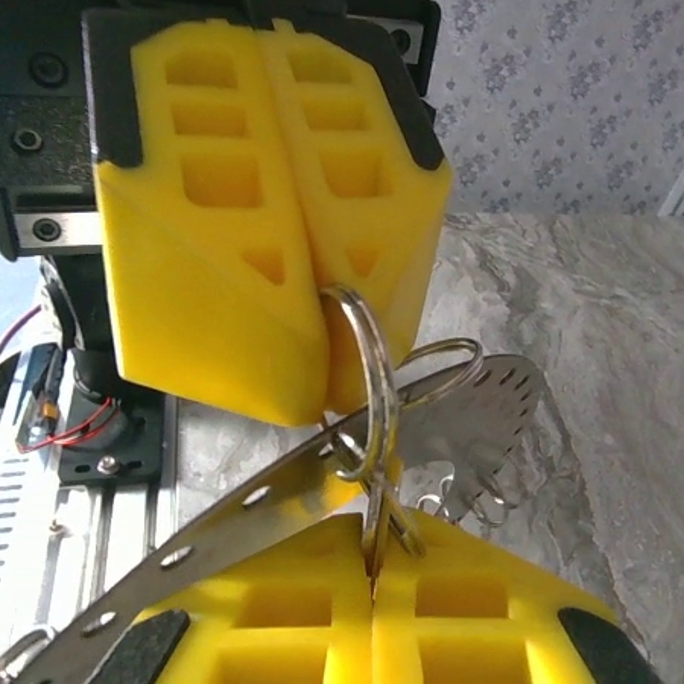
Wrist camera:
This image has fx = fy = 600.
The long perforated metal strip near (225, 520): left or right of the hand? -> Left
